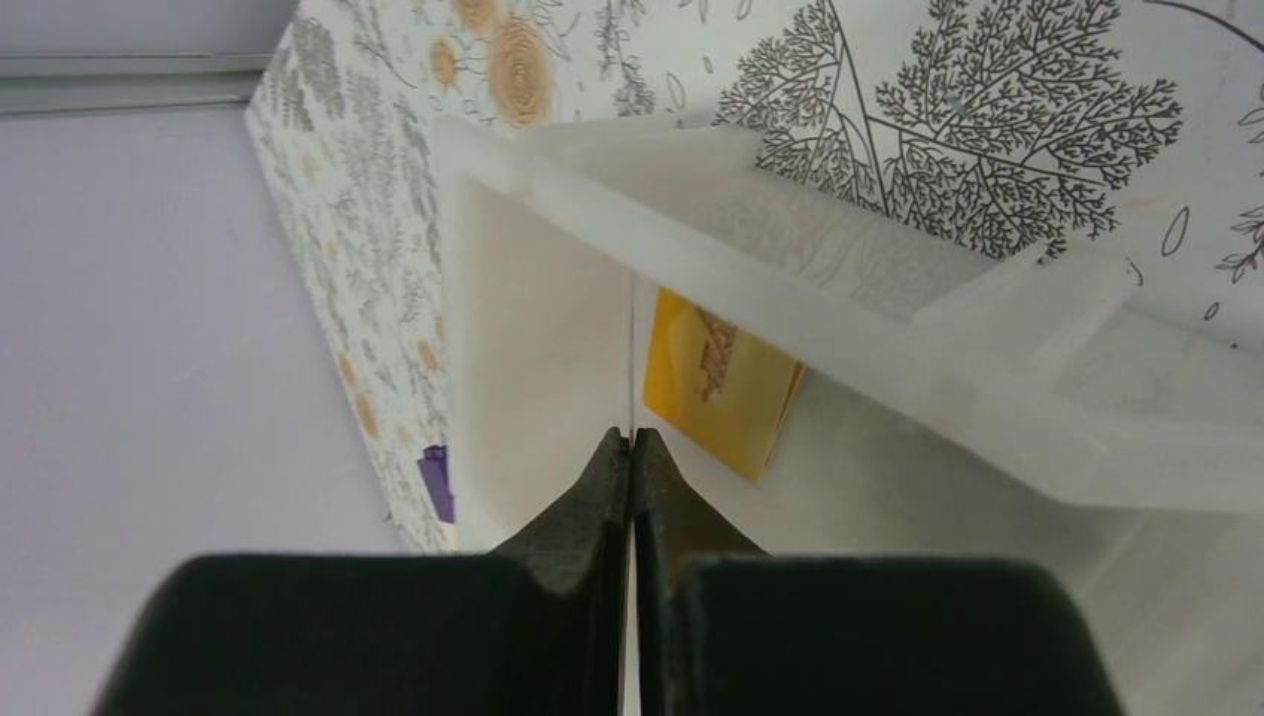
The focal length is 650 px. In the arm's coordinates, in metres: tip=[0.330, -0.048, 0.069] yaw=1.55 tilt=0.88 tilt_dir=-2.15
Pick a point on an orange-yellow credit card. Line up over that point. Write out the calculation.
Orange-yellow credit card: at (722, 379)
Spot straight below the gripper: (780, 367)
Gap right in the image ≈ -0.020 m
Gap up in the image ≈ -0.010 m
Image right, in the arm's axes = (cos(yaw), sin(yaw)) = (cos(1.55), sin(1.55)) = (0.021, 1.000)
Image up, in the arm's axes = (-sin(yaw), cos(yaw)) = (-1.000, 0.021)
Move = gap right · image right + gap up · image up = -0.020 · (0.021, 1.000) + (-0.010) · (-1.000, 0.021) = (0.010, -0.020) m
Target = tip + move = (0.330, -0.048) + (0.010, -0.020) = (0.340, -0.068) m
Distance to move = √(0.010² + (-0.020)²) = 0.022 m
Lined up before moving (within 0.02 m)? 0.022 ≥ 0.02, so no
